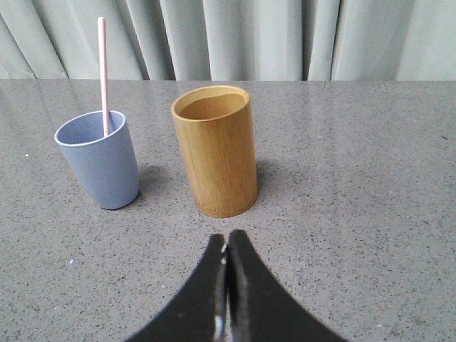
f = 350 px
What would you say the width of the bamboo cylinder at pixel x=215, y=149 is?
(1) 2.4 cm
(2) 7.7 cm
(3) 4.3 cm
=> 2
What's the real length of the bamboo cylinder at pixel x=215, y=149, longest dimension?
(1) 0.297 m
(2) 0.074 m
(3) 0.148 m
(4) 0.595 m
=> 3
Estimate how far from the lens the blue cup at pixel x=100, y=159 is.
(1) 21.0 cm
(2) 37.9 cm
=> 2
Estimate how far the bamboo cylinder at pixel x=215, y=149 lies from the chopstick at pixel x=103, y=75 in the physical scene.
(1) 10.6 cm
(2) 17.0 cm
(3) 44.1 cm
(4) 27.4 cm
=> 2
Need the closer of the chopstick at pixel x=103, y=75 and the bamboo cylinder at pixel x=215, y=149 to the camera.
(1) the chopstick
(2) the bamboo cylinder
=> 2
